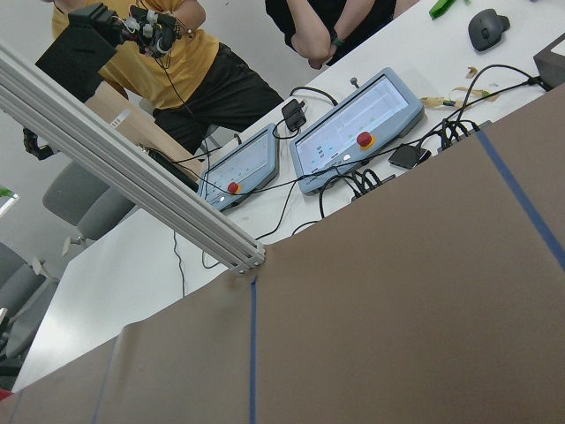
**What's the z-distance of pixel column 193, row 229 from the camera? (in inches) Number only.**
24.2

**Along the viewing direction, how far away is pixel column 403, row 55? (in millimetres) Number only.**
972

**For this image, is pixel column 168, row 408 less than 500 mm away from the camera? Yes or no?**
no

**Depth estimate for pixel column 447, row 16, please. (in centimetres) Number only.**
94.8

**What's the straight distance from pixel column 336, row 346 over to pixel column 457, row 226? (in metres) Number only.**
0.205

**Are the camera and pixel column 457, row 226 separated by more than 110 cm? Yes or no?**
no

